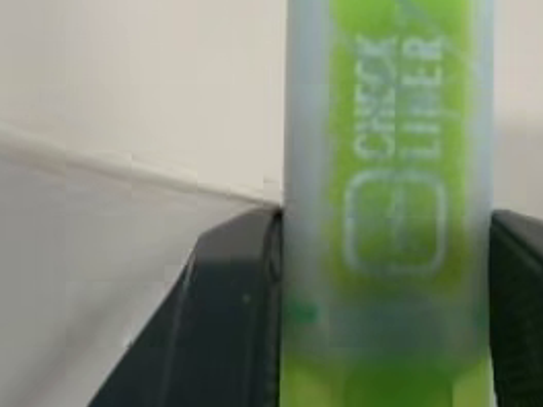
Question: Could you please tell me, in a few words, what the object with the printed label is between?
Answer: Between two dark gripper fingers.

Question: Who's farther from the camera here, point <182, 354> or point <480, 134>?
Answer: Point <480, 134>, by depth.

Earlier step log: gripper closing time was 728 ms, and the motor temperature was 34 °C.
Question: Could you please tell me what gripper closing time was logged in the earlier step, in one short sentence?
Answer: The logged gripper closing time was 728 ms.

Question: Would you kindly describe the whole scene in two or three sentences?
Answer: A green and whitish marker labelled "CHECK LINER" is seen up close, positioned between two dark gripper fingers. The background is pale and plain, with a slanted edge running across the left side. The picture is somewhat blurry.

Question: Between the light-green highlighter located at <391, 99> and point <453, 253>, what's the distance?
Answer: About 18 millimetres apart.

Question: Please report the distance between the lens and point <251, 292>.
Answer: The depth is 74 millimetres.

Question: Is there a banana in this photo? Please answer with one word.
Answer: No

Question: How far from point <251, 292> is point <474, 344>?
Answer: About 29 millimetres, straight-line.

